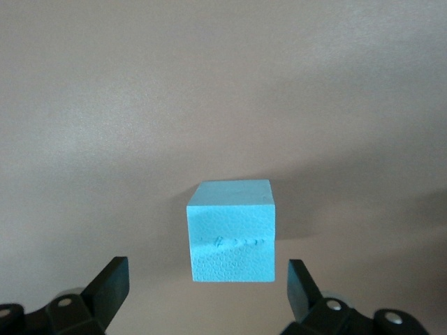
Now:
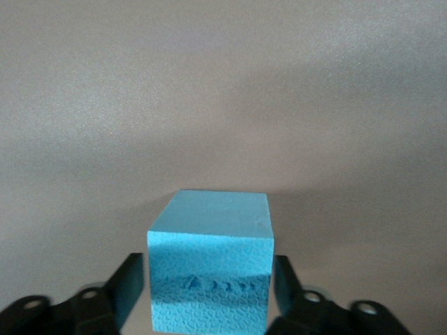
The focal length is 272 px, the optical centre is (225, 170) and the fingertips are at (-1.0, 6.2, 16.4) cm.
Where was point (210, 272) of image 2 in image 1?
[232, 232]
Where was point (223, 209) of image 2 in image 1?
[237, 190]
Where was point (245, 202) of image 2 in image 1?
[253, 185]
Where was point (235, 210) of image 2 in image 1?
[246, 191]
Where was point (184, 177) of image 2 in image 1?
[205, 171]
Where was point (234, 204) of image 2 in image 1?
[245, 187]
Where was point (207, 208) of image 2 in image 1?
[225, 191]
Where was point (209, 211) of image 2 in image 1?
[227, 193]
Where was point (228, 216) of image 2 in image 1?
[241, 194]
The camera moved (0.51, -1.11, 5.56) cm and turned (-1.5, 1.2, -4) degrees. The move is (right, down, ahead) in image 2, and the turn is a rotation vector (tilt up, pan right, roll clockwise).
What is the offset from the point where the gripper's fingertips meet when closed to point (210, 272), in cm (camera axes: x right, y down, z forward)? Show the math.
In image 1: (232, 232)
Lens distortion: small
With the camera's turn undone = (232, 232) rotated by (1.5, -1.2, 4) degrees = (222, 225)
Shift in y = 225 - 272 = -47 px
Pixels from centre = 225 - 170 = 55 px
Depth = (focal length * move down - pixels from centre * move ahead) / shift = (272 * (-1.11) - 55 * 5.56) / (-47) = (-301.92 - 305.8) / (-47) = -607.72 / (-47) = 12.9 cm
Right of the camera = (x - centre x) * depth / focal length = (210 - 225) * 12.9 / 272 = -0.7 cm
Down from the camera = (y - centre y) * depth / focal length = (272 - 170) * 12.9 / 272 = 4.8 cm
From the fingertips = (right, down, depth) - fingertips = (-0.7, 4.8, 12.9) - (-1.0, 6.2, 16.4) = (0.3, -1.4, -3.5) cm
Between the fingers? maybe
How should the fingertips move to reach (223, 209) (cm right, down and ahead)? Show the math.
In image 1: (237, 190)
Lens distortion: small
With the camera's turn undone = (237, 190) rotated by (1.5, -1.2, 4) degrees = (230, 183)
Shift in y = 183 - 209 = -26 px
Pixels from centre = 183 - 170 = 13 px
Depth = (focal length * move down - pixels from centre * move ahead) / shift = (272 * (-1.11) - 13 * 5.56) / (-26) = (-301.92 - 72.28) / (-26) = -374.2 / (-26) = 14.4 cm
Right of the camera = (x - centre x) * depth / focal length = (223 - 225) * 14.4 / 272 = -0.1 cm
Down from the camera = (y - centre y) * depth / focal length = (209 - 170) * 14.4 / 272 = 2.1 cm
From the fingertips = (right, down, depth) - fingertips = (-0.1, 2.1, 14.4) - (-1.0, 6.2, 16.4) = (0.9, -4.1, -2.0) cm
Between the fingers? no
